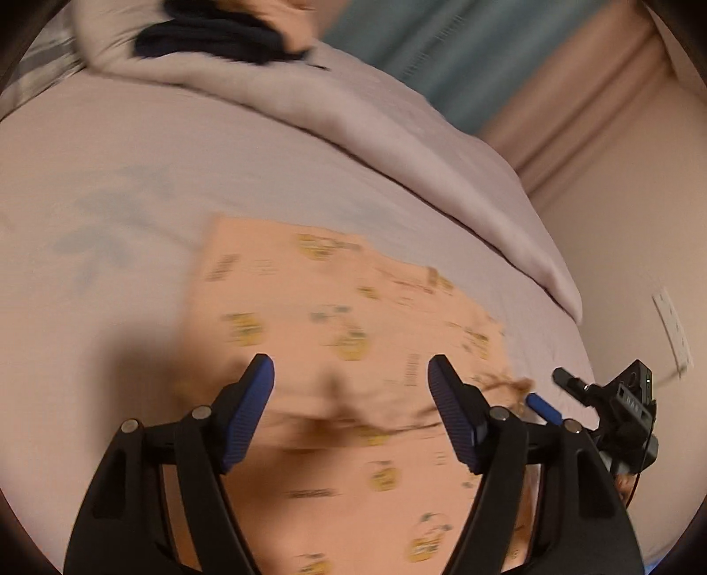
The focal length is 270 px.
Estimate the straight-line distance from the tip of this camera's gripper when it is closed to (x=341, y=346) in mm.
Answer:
60

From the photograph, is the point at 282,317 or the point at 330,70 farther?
the point at 330,70

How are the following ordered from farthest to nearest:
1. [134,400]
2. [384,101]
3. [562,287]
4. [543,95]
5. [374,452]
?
[543,95], [562,287], [384,101], [374,452], [134,400]

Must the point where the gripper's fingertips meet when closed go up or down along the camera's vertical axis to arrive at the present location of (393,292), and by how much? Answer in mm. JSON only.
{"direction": "up", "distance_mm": 30}

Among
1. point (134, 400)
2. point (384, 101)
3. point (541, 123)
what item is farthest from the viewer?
point (541, 123)

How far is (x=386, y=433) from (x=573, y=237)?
5.012 ft

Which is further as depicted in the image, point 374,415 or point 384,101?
point 384,101

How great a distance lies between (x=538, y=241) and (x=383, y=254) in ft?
1.717

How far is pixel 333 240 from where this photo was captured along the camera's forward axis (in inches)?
9.93

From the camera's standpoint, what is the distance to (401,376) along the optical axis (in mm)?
201

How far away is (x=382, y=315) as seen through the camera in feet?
0.751

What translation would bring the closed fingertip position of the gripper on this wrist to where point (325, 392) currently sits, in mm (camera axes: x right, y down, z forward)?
(-18, 32, 32)

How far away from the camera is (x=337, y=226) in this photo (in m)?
0.277

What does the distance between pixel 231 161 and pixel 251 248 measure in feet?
0.412

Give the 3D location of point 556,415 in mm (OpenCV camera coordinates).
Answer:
(212, 134, 201)

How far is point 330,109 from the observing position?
33.4 centimetres

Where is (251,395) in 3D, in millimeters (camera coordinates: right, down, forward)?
(-37, 38, 86)

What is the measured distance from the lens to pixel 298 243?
0.227 metres

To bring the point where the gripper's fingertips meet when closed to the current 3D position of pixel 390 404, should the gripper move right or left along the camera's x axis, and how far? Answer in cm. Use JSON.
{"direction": "right", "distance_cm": 2.6}

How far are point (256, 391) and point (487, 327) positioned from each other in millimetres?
303

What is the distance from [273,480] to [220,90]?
46.3cm

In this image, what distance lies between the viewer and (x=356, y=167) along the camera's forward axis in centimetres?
37.8

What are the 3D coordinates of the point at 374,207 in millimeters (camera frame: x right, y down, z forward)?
(26, -104, 339)

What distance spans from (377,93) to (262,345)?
2.224ft

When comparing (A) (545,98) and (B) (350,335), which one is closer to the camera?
(B) (350,335)

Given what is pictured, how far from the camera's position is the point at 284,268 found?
20.4 centimetres

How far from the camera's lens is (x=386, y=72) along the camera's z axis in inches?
32.83
